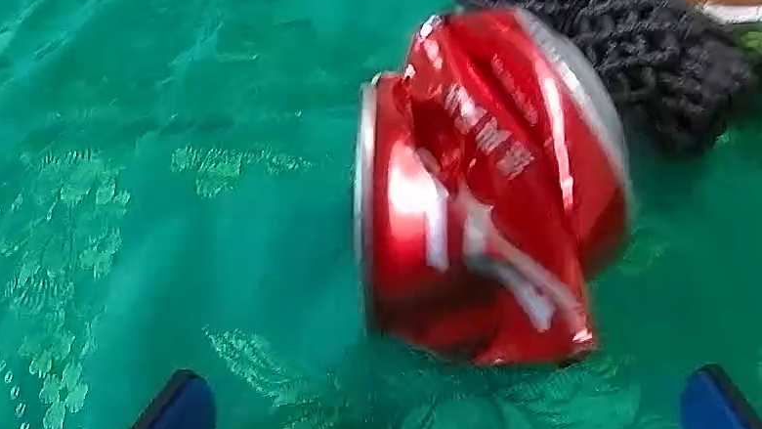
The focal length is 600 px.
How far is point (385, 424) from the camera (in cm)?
12.2
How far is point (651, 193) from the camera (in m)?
0.176
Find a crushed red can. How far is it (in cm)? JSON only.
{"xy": [491, 173], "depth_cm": 11.4}
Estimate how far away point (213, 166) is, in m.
0.161
